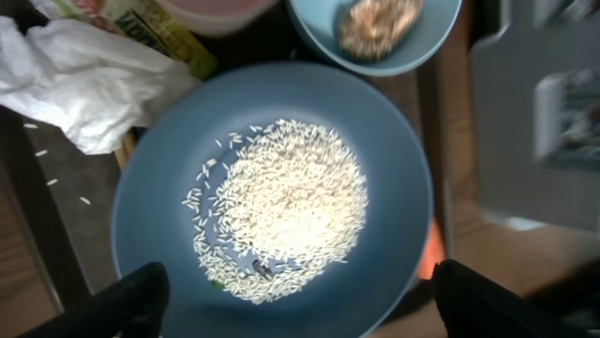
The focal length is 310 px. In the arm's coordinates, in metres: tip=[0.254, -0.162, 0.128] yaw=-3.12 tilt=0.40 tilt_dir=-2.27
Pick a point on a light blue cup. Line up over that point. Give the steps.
Light blue cup: at (317, 15)
Spot straight below the gripper: (252, 188)
Offset right in the picture ≈ 0.047 m
Offset up in the picture ≈ 0.122 m
Picture right, in the arm's axes = (cos(yaw), sin(yaw)) = (cos(-3.12), sin(-3.12)) = (-1.000, -0.022)
Picture up, in the arm's axes = (-sin(yaw), cos(yaw)) = (0.022, -1.000)
Move = offset right × picture right + offset up × picture up = 0.047 × (-1.000, -0.022) + 0.122 × (0.022, -1.000) = (-0.044, -0.123) m
Goal = tip + move = (0.254, -0.162) + (-0.044, -0.123) = (0.210, -0.285) m
Length of the move = √((-0.044)² + (-0.123)²) = 0.131 m
Lined up before the move (within 0.02 m)? 0.131 ≥ 0.02, so no
